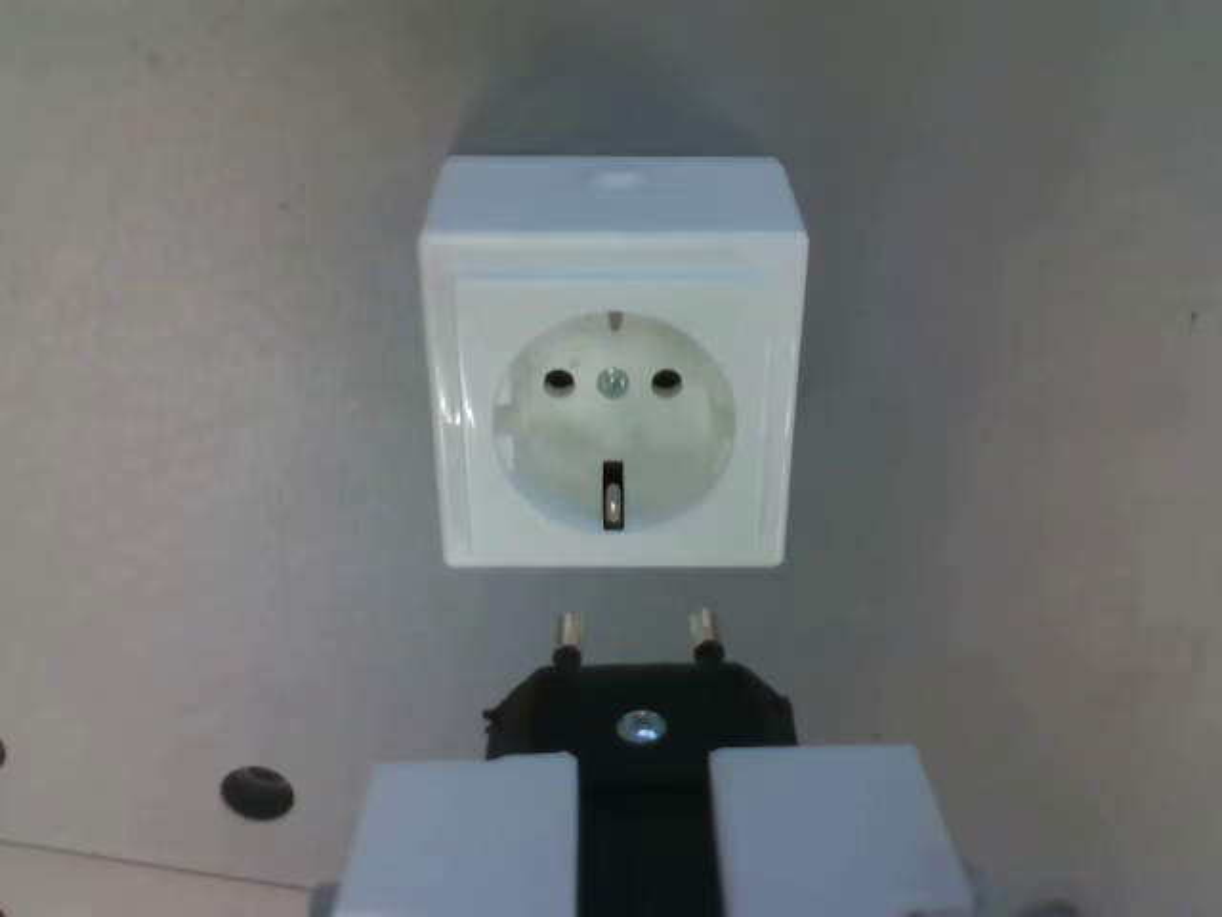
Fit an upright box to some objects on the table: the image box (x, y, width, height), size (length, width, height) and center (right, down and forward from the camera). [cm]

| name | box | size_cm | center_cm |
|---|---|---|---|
| white power socket | [420, 157, 388, 410] | [6.1, 5.9, 5.2] | [0.0, -2.0, 20.8] |

